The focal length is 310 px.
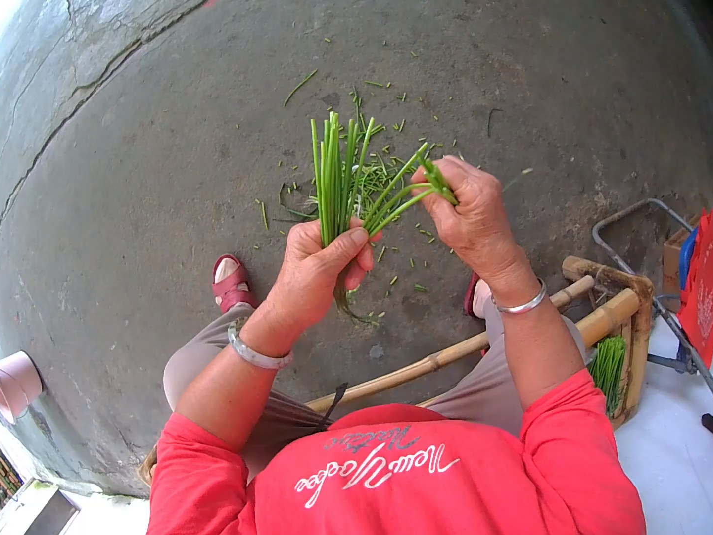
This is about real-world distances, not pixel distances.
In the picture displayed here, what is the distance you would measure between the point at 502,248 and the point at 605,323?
0.446m

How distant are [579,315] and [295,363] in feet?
2.850

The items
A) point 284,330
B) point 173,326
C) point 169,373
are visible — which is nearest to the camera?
point 284,330

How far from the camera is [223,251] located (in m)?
0.719

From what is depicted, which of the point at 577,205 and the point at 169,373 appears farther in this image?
the point at 577,205

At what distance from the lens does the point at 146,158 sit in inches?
26.35

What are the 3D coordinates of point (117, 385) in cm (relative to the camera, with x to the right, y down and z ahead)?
(-88.2, 43.0, 81.0)

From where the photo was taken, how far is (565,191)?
0.709 metres

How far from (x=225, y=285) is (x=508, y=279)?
2.096ft

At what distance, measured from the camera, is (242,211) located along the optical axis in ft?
2.328

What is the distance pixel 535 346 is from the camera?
10.33 inches

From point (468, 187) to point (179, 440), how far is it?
1.188 feet

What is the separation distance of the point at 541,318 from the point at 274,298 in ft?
0.846

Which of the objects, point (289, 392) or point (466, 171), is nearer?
point (466, 171)

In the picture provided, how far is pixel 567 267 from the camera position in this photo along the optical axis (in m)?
0.717

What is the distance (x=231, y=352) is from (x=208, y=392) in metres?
0.049

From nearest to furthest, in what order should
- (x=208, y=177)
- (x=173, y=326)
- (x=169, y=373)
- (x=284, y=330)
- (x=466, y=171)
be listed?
1. (x=466, y=171)
2. (x=284, y=330)
3. (x=169, y=373)
4. (x=208, y=177)
5. (x=173, y=326)

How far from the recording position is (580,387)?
0.778 ft

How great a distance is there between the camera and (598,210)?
71.3cm

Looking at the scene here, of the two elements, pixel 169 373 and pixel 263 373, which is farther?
pixel 169 373

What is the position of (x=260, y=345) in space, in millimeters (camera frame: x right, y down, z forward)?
(-89, 73, 270)

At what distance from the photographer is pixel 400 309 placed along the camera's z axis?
76.4 cm

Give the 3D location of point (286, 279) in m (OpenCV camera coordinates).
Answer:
(-0.061, 0.011, 0.265)
